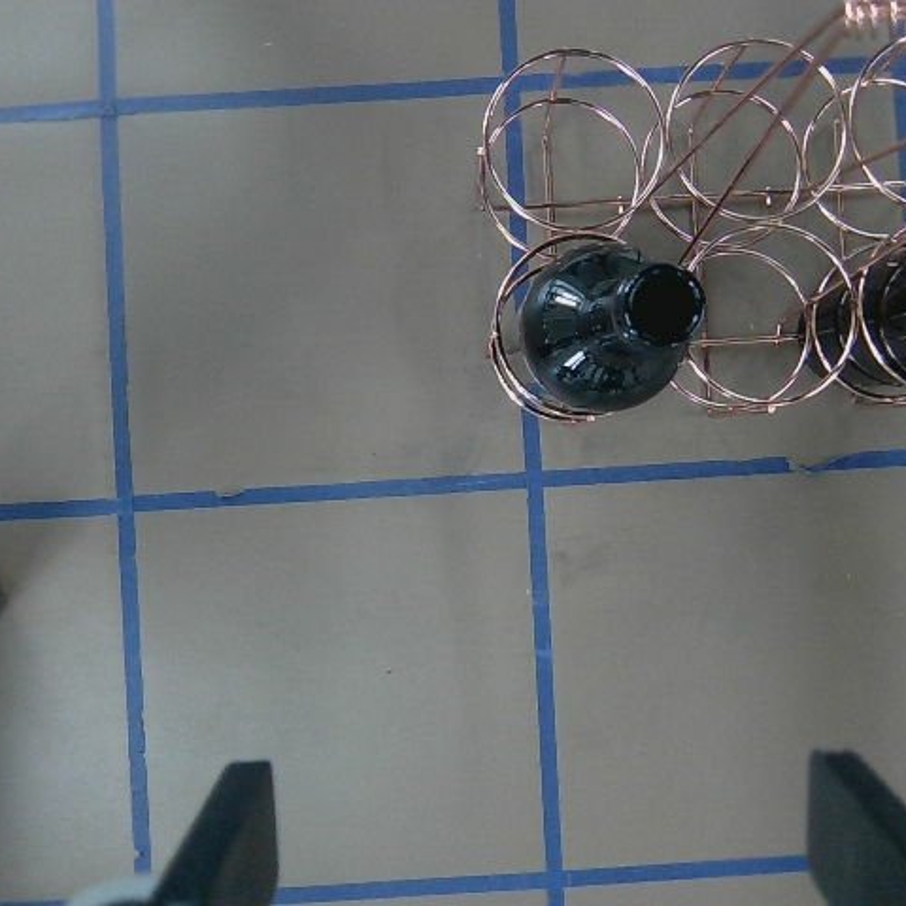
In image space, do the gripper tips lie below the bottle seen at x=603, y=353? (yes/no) Yes
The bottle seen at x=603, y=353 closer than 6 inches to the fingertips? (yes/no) No
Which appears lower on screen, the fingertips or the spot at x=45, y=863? The spot at x=45, y=863
